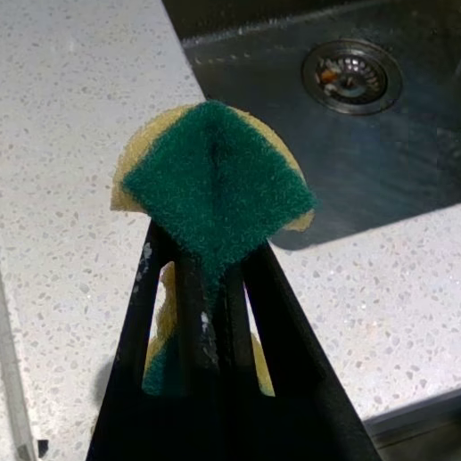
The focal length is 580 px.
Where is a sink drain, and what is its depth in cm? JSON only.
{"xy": [351, 75], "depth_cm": 69.9}
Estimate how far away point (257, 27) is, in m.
0.714
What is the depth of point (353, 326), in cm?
31.4
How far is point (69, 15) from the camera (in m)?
0.438
